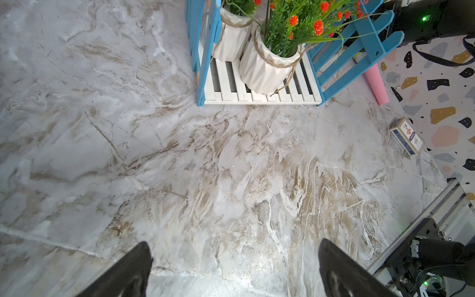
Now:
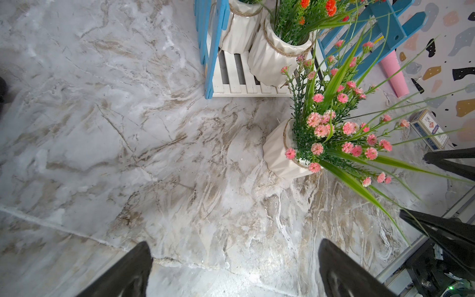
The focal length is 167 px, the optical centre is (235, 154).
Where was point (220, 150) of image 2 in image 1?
[212, 157]
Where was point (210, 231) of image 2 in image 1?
[202, 238]
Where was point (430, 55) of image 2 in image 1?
[407, 66]
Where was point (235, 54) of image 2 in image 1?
[226, 62]
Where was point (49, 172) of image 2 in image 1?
[33, 183]
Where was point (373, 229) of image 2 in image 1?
[357, 231]
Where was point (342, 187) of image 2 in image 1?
[328, 191]
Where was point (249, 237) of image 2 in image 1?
[240, 243]
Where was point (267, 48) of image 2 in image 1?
[257, 58]
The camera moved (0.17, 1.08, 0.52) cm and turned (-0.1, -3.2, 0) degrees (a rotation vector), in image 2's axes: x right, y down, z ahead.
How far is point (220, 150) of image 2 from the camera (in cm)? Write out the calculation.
Same point in image 1: (212, 157)
Lens distortion: small
Without the rotation = (212, 157) rotated by (0.1, 3.2, 0) degrees = (221, 157)
Parallax in y = 157 - 150 = 7 px, too small to triangulate
Depth ≈ 27.8 cm
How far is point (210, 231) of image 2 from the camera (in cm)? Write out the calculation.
Same point in image 1: (202, 238)
Lens distortion: small, but non-square pixels can throw off triangulation
Depth ≈ 24.2 cm
